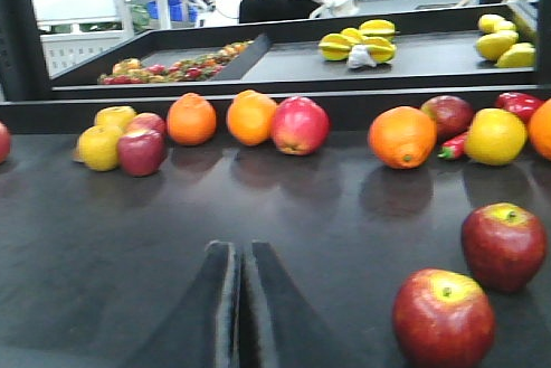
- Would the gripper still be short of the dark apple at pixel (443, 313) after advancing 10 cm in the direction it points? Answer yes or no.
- yes
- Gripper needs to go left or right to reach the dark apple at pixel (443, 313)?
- The dark apple at pixel (443, 313) lies to the gripper's right.
